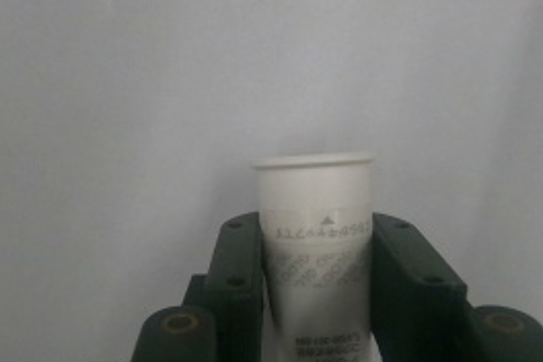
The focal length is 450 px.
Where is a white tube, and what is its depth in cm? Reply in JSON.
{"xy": [315, 186], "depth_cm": 7.8}
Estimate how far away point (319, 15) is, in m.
0.113
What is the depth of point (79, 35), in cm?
10.9
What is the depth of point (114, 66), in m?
0.110
